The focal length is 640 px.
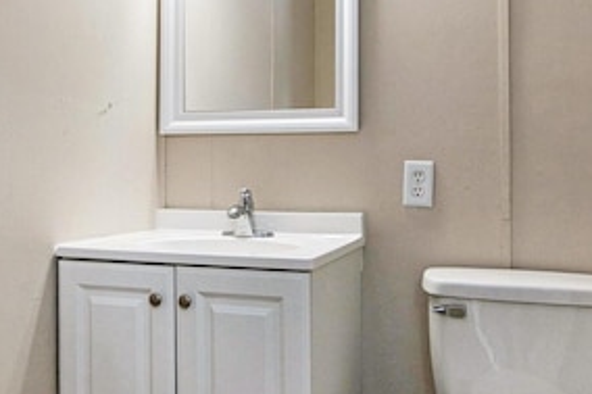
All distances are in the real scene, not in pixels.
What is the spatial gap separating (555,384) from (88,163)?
1.26 m

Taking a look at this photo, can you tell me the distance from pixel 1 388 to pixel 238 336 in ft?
1.71

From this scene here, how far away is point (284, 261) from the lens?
1351 mm

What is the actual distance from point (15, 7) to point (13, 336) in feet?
2.38

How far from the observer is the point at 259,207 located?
189cm

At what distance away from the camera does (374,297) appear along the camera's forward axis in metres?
1.78

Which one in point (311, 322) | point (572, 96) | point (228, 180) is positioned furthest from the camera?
point (228, 180)

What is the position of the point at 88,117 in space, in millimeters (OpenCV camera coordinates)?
(-539, -206, 1670)

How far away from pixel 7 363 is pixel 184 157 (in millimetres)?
806

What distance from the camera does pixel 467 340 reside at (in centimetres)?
153

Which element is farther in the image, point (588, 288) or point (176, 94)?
point (176, 94)

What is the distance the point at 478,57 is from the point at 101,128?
1018 millimetres

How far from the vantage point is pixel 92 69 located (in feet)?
5.52

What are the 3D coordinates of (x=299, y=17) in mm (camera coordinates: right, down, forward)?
(9, -517, 1850)

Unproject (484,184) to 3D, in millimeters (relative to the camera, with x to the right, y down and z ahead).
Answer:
(494, -33, 1686)

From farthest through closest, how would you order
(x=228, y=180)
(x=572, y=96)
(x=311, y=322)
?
(x=228, y=180) → (x=572, y=96) → (x=311, y=322)

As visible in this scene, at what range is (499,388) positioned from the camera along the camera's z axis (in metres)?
1.51

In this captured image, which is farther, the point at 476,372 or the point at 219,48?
the point at 219,48

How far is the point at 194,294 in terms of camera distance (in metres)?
1.42

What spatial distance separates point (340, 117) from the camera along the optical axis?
179 cm

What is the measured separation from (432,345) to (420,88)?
676 mm

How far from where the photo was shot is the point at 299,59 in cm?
184
